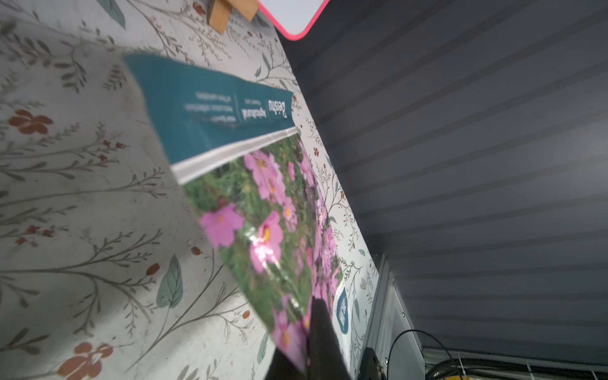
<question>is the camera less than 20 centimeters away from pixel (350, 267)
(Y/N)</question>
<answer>N.</answer>
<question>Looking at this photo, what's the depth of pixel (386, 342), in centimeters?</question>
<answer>I'd say 39.0 centimeters.</answer>
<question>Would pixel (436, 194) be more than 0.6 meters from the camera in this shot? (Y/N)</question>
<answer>N.</answer>
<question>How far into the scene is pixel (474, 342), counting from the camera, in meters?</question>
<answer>It's 0.479 meters away.</answer>
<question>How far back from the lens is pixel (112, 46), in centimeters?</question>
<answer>I'd estimate 15.9 centimeters.</answer>
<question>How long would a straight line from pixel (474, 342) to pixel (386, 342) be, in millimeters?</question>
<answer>Estimated: 256 millimeters.</answer>
